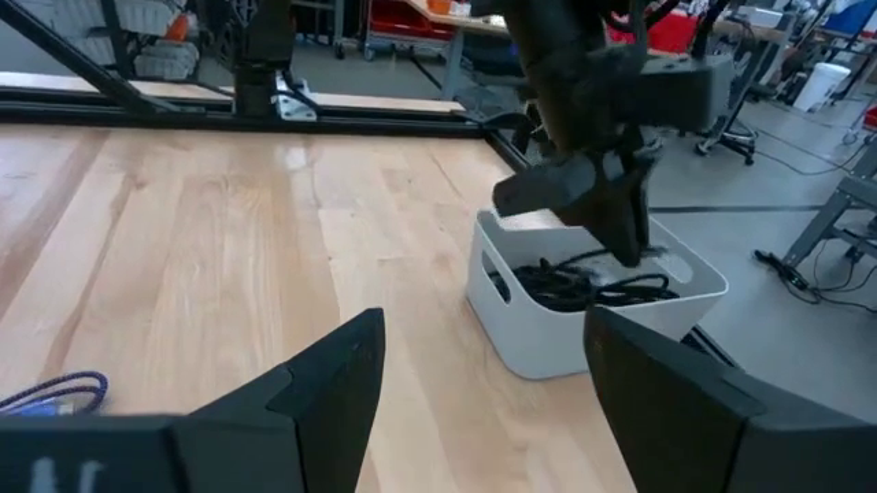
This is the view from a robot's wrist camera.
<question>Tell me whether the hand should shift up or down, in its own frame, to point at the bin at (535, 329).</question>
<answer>down</answer>
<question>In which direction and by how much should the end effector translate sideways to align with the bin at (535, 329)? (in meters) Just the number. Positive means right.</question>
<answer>0.056</answer>
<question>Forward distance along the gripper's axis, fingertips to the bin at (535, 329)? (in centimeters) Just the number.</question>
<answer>17.8</answer>
